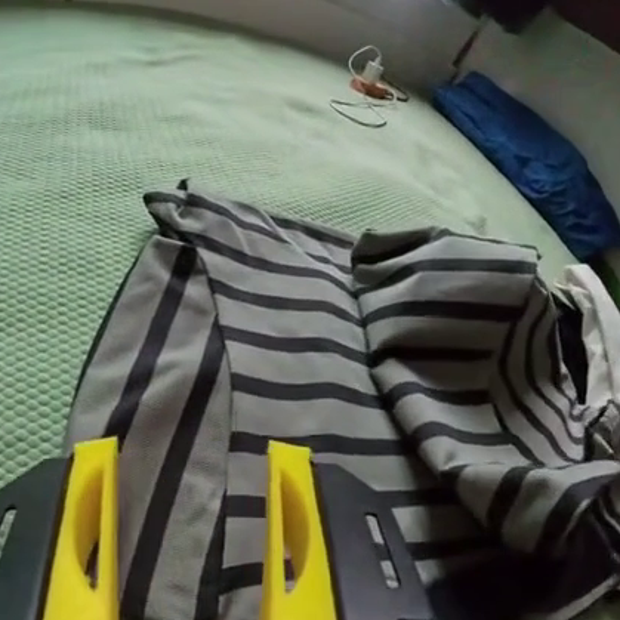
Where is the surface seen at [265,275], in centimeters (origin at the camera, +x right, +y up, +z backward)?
(-3.0, 2.4, -29.7)

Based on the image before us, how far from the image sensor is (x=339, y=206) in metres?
0.478

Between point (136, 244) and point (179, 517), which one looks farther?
point (136, 244)

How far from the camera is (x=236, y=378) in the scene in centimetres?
23.2

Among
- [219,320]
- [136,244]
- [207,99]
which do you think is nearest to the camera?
[219,320]

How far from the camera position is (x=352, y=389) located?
27.2 centimetres

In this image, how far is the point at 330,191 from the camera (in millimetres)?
494

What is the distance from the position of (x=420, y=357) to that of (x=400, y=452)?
0.071 metres

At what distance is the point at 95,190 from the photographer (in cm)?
31.7

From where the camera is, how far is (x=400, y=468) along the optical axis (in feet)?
0.820

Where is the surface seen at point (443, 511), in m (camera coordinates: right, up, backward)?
(0.091, -0.118, -0.241)

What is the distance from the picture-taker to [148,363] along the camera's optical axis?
213 millimetres

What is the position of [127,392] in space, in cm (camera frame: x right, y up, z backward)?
(-9.3, -3.9, -19.7)

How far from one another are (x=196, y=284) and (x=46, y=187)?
164mm

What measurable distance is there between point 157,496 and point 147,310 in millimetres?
112

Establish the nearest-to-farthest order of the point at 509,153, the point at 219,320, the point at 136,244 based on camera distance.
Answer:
the point at 219,320, the point at 136,244, the point at 509,153

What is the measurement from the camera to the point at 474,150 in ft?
4.042

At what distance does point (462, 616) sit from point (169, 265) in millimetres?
286

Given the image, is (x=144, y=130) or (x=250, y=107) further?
(x=250, y=107)

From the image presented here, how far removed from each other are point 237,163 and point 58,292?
0.270 m

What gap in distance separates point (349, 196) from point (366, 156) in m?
0.190

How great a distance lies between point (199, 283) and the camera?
26.4cm

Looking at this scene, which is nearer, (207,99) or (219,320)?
(219,320)
